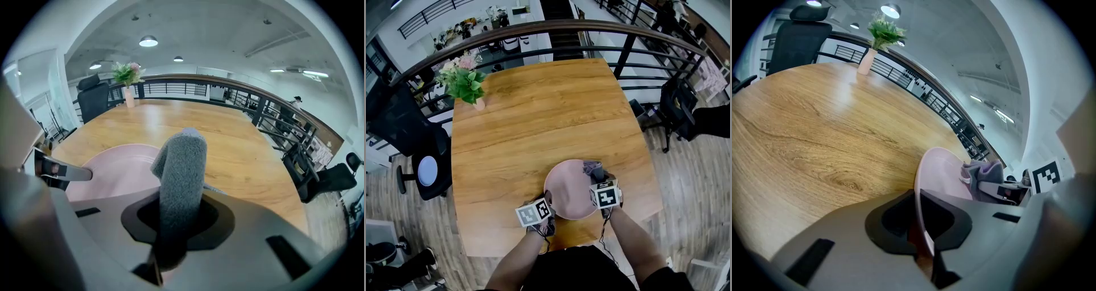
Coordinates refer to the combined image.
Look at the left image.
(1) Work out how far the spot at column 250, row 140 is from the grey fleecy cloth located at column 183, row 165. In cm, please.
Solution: I get 33.8 cm.
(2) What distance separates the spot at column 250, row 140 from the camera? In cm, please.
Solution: I'd say 27.9 cm.
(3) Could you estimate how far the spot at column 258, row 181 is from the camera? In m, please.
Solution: It's about 0.154 m away.
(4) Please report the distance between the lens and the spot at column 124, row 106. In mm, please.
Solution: Its depth is about 564 mm.
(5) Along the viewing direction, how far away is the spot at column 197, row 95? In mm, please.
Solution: Around 4915 mm.
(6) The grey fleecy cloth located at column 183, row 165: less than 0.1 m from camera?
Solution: Yep.
